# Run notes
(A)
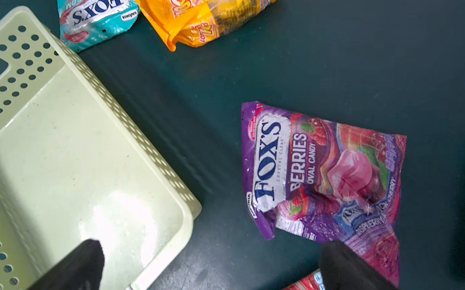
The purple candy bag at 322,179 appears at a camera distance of 20.8 cm.
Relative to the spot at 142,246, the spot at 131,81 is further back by 3.8 cm.
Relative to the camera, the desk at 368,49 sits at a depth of 27.4 cm.
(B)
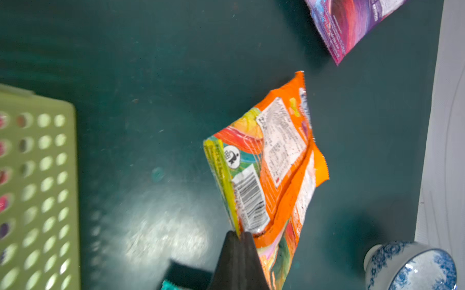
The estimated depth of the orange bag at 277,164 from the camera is 12.3 cm.
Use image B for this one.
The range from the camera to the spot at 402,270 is 19.8 cm.
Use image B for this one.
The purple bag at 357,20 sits 19.4 cm from the camera.
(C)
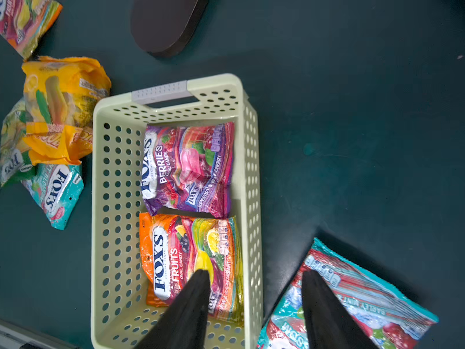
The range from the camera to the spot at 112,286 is 28.4 cm.
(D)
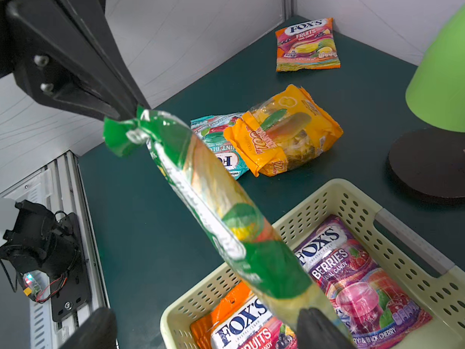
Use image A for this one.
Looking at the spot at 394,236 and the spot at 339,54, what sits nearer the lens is the spot at 394,236.
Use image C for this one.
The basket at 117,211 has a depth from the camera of 29.3 cm.
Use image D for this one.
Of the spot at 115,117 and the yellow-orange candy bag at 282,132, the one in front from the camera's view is the spot at 115,117.
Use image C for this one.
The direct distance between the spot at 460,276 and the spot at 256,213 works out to 22.4 cm.
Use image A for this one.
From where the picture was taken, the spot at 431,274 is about 23.6 cm away.
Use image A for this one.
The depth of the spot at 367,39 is 27.6 cm.
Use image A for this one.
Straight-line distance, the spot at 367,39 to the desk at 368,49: 1.2 cm.
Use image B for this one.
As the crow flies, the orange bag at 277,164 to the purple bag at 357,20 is 19.8 cm.
